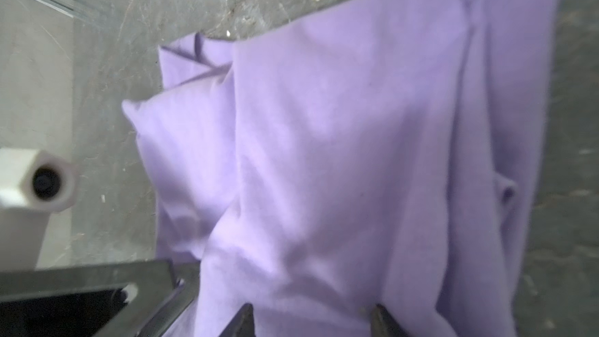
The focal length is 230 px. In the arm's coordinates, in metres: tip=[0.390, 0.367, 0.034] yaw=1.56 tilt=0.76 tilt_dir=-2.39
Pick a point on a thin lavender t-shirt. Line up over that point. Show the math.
Thin lavender t-shirt: pixel (340, 142)
Where the gripper would land: (327, 302)
Error right in the picture ≈ 0.009 m
Error up in the picture ≈ 0.067 m
Picture right, in the arm's axes = (cos(yaw), sin(yaw)) = (cos(1.56), sin(1.56)) = (0.011, 1.000)
Picture up, in the arm's axes = (-sin(yaw), cos(yaw)) = (-1.000, 0.011)
Move = error right * picture right + error up * picture up = 0.009 * (0.011, 1.000) + 0.067 * (-1.000, 0.011) = (-0.067, 0.010) m
Target = tip + move = (0.390, 0.367) + (-0.067, 0.010) = (0.323, 0.377) m
Distance to move = sqrt((-0.067)^2 + 0.010^2) = 0.068 m
Lined up already (within 0.02 m)? 0.068 >= 0.02, so no
